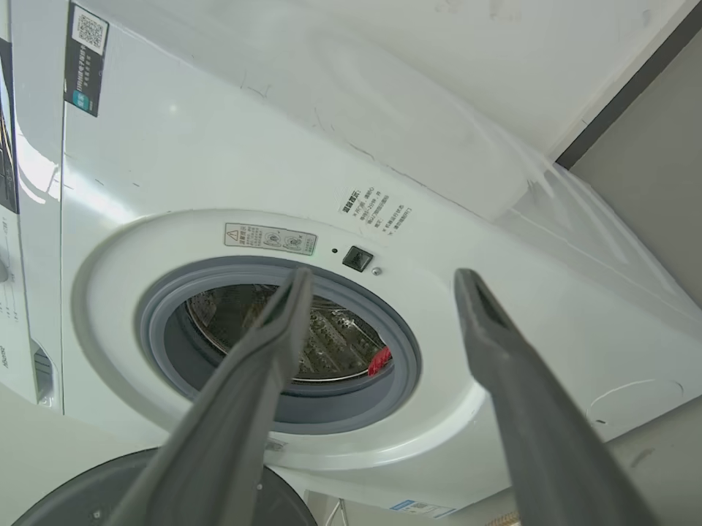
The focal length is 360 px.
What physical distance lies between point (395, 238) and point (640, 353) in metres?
0.30

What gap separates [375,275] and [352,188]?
0.10m

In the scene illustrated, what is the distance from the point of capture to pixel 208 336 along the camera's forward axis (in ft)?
1.90

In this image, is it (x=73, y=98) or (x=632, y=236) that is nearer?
(x=73, y=98)

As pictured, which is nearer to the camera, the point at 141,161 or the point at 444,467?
the point at 141,161

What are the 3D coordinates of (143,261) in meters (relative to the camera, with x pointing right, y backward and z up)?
(-0.204, -0.368, 0.001)

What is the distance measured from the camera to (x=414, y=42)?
2.349ft

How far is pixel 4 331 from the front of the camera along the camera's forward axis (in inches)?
18.15

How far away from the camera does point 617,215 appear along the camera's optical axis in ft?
2.17

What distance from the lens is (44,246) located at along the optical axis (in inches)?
13.89

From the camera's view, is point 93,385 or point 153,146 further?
point 93,385

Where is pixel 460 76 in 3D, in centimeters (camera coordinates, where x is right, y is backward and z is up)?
(23.3, -74.7, 40.0)

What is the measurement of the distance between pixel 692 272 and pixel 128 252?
0.74 meters

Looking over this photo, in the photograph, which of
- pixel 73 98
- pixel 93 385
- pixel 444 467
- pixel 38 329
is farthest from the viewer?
pixel 444 467

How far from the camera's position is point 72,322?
16.65 inches

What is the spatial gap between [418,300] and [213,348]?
0.37 m

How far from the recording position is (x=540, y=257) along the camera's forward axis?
29.6 centimetres

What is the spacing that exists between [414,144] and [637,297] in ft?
0.89

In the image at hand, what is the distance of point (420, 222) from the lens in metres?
0.28

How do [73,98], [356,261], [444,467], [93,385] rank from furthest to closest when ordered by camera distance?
[444,467] → [93,385] → [356,261] → [73,98]

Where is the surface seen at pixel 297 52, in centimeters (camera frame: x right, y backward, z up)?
(-5.3, -35.4, 20.8)

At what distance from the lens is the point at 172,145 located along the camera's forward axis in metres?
0.27

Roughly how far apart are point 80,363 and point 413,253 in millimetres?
452
